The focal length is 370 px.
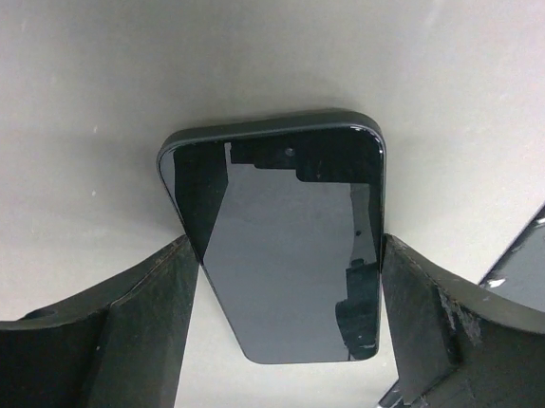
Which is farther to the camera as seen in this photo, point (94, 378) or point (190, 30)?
point (190, 30)

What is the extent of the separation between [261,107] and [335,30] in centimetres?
3.1

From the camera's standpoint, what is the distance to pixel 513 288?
16.7 centimetres

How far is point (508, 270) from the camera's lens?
159 millimetres

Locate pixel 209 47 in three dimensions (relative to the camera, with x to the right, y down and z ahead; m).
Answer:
(-0.017, -0.043, 0.102)

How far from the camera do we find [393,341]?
127 millimetres

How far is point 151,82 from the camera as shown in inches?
4.28

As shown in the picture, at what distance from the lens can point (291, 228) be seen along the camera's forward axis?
0.134m

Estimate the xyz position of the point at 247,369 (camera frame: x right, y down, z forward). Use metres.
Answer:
(-0.015, 0.100, 0.225)

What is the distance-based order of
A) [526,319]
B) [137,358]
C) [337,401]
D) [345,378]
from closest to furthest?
1. [526,319]
2. [137,358]
3. [345,378]
4. [337,401]

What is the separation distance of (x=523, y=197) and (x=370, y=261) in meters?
0.061

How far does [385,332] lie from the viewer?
196mm

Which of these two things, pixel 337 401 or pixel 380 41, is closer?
pixel 380 41

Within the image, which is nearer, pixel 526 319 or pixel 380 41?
pixel 526 319

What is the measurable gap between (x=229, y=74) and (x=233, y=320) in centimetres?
11.6

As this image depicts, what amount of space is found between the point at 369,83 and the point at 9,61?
10.3 cm

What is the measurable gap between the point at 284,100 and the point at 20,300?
6.40 inches

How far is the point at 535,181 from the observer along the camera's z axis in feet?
0.423

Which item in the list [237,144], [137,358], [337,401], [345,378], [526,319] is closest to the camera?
[526,319]

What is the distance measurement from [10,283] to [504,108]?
0.695 ft

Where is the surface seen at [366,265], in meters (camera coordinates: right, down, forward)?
(0.037, 0.024, 0.146)

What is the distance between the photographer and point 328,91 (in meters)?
0.109

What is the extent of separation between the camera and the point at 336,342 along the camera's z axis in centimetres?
18.8
